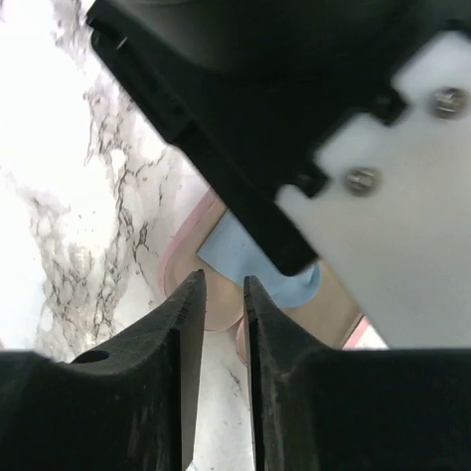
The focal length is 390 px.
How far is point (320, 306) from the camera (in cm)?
22.8
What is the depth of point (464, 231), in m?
0.069
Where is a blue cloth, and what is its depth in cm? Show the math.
Position in the image: (230, 249)
Edges: (210, 234), (314, 295)
Span in the image = sqrt((314 - 210)^2 + (295 - 234)^2) = 121 px
Physical span ≈ 6.9 cm
Depth = focal length * physical span / span in the image = 390 * 6.9 / 121 = 22.2 cm
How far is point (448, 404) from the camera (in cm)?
3.0
